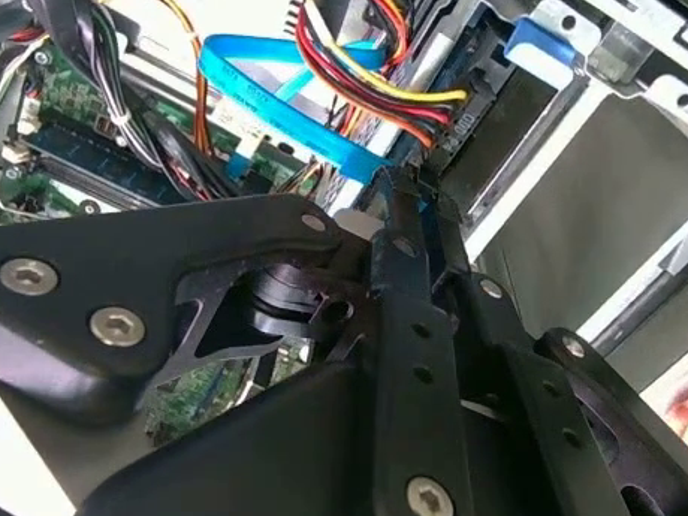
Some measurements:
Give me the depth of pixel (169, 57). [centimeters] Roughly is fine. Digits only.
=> 30
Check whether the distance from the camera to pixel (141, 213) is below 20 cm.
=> yes
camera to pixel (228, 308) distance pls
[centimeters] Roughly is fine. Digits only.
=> 11
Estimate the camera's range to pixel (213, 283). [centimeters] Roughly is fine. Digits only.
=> 9
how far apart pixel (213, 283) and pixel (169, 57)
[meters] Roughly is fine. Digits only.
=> 0.24
